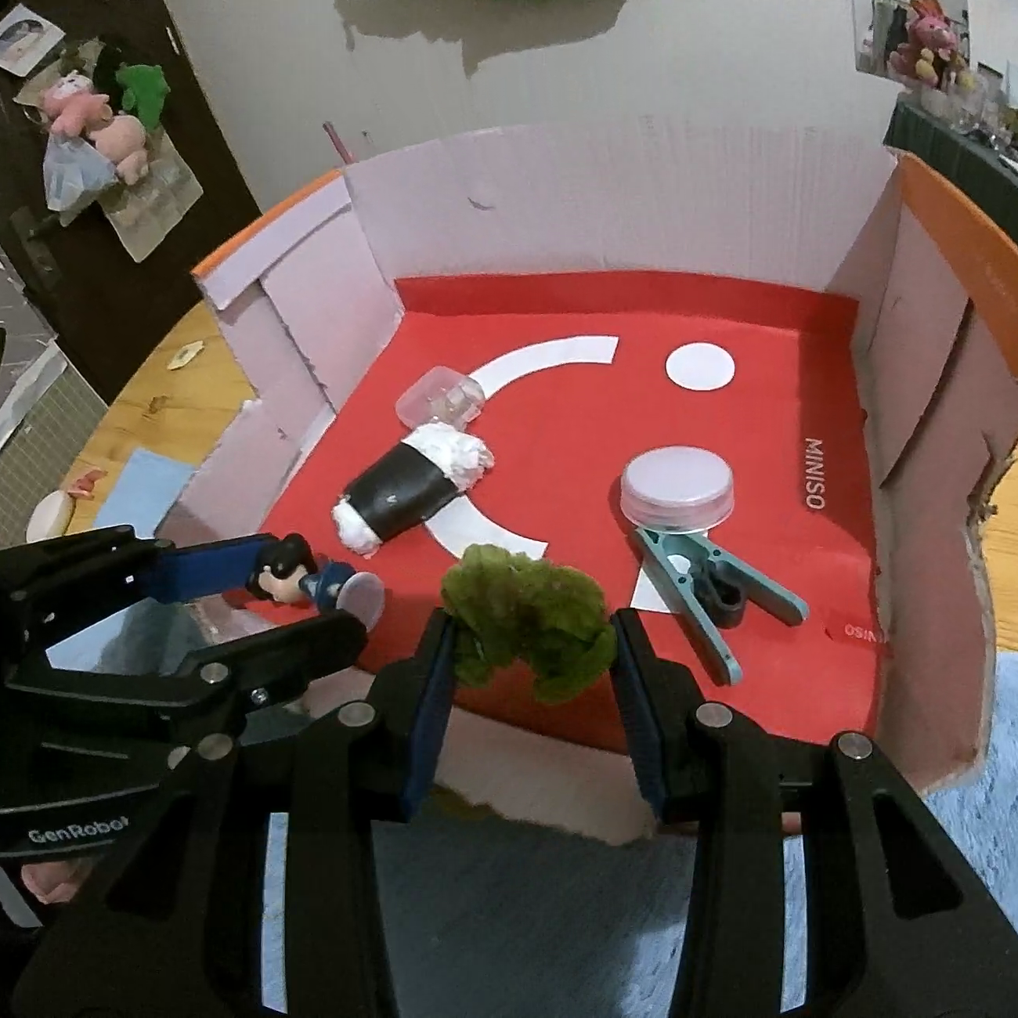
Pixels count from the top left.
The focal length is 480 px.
1. A list sorted from nearest to farthest from the camera puts the round white lid before the green leafy toy. Is that order correct or wrong?
wrong
2. If a box is put right beside the green leafy toy on its right-hand side in the picture, is it horizontally closer to the teal clip than the green leafy toy is?
yes
3. Turn this picture upside down. Is the round white lid then on the left or right of the black-and-white sushi roll?
left
4. Suppose the robot spins its wrist half a turn around the camera's viewing axis. Would the teal clip then appear left or right of the black-and-white sushi roll?
left
5. If a crop mistakenly cut the round white lid out of the photo, which half was removed, right or left?
right
